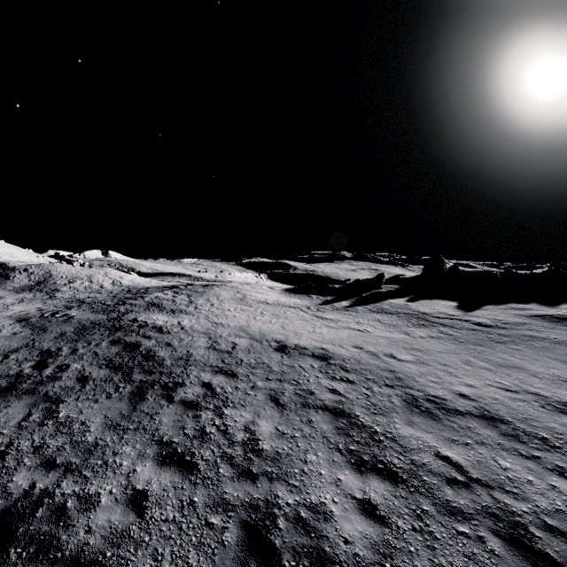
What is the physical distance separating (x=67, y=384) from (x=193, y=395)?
414 centimetres

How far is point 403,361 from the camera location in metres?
12.0

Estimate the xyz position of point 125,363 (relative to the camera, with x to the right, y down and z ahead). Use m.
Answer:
(-5.85, 2.97, 10.49)

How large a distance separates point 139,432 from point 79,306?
17.5 m

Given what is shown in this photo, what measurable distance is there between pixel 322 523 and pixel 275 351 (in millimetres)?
7915

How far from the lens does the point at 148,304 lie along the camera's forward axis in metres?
20.0

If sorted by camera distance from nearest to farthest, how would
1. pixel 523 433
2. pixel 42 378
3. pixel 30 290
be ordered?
pixel 523 433 < pixel 42 378 < pixel 30 290

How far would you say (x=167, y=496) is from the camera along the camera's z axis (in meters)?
5.20

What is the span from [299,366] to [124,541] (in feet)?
24.0

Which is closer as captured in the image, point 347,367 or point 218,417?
point 218,417

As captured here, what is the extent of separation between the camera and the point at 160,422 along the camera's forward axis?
7273 mm

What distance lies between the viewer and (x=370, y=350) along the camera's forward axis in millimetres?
13406

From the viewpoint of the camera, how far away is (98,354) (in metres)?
11.2

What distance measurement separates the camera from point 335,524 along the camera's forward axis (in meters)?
4.71

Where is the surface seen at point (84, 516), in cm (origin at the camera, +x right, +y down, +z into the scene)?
(-337, 394, 480)

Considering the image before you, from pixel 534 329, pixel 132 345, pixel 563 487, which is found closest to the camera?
pixel 563 487

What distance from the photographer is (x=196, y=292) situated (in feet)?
83.0

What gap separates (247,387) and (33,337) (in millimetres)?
10856

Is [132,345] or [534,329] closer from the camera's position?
[132,345]

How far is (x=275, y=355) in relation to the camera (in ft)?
39.3

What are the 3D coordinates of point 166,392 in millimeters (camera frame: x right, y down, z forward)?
(-3571, 3329, 8625)

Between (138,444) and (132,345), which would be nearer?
(138,444)

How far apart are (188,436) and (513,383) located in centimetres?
1114
